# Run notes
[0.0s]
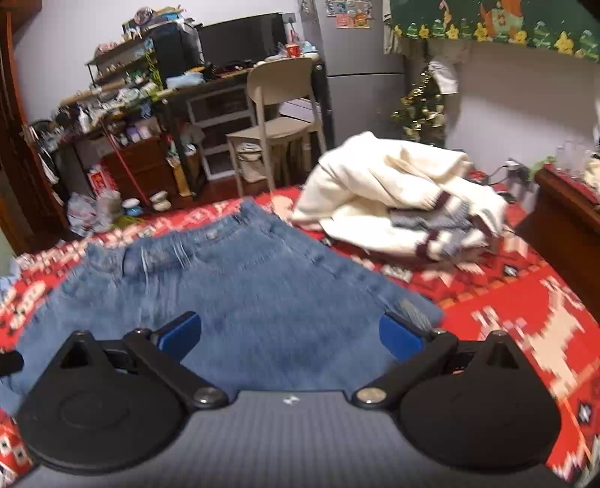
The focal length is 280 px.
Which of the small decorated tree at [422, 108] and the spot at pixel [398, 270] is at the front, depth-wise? the spot at pixel [398, 270]
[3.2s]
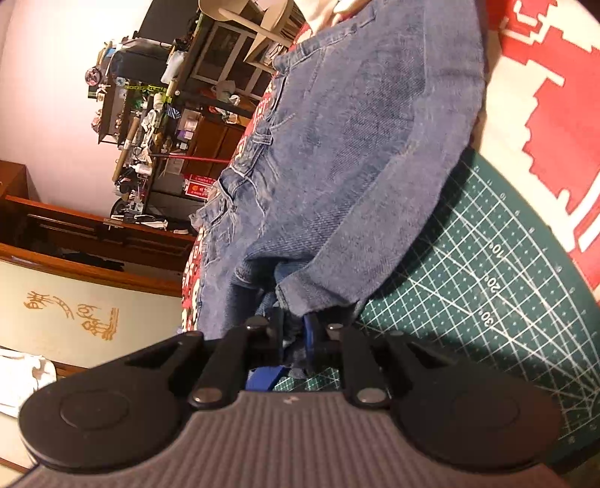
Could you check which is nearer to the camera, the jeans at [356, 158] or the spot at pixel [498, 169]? the spot at pixel [498, 169]
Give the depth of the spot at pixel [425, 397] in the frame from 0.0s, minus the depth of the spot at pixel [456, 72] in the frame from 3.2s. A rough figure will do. -0.05 m
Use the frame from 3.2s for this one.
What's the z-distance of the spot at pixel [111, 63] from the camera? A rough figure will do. around 1.22 m
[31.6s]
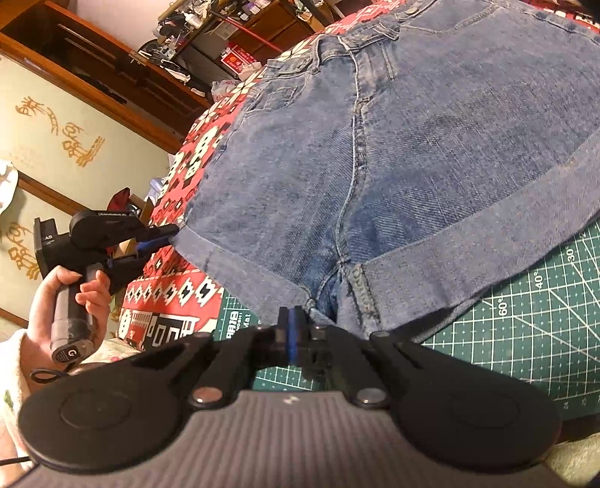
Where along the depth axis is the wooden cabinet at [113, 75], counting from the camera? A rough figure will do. around 2.02 m
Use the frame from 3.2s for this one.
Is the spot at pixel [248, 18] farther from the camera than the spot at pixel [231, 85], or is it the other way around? the spot at pixel [231, 85]
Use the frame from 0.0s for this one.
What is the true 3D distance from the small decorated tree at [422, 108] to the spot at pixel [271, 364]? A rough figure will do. around 1.53 m
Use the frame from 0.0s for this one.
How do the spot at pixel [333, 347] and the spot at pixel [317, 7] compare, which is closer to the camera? the spot at pixel [333, 347]
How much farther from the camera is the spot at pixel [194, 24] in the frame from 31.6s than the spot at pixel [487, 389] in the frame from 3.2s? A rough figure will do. 1.38 m
